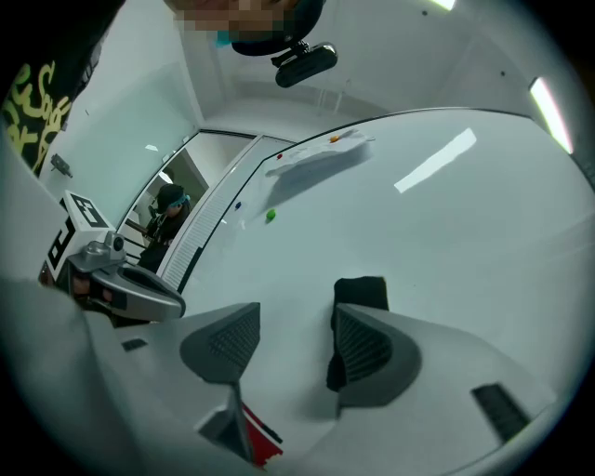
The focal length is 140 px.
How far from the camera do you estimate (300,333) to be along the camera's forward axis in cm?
16.0

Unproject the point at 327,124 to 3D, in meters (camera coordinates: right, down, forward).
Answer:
(0.110, -0.412, 0.434)

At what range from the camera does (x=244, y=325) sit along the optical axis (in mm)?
85

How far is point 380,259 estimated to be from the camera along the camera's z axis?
151 millimetres

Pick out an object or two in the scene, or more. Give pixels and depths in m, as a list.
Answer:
- eraser [362,293]: 0.126 m

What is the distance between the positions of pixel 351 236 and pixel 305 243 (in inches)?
2.92

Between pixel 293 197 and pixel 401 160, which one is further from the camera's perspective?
pixel 293 197

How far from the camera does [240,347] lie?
7.7 cm

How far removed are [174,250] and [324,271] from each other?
79.8cm

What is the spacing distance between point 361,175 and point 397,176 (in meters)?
0.06

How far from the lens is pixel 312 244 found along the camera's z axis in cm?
21.5

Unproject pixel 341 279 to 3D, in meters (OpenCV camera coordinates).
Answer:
(0.054, 0.054, 0.164)

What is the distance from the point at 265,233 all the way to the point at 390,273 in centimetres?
23.8

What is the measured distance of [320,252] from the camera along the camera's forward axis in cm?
20.2

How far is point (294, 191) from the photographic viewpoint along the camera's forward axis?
1.015 feet

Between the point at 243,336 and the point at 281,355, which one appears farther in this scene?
the point at 281,355

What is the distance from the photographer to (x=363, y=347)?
6.8 cm
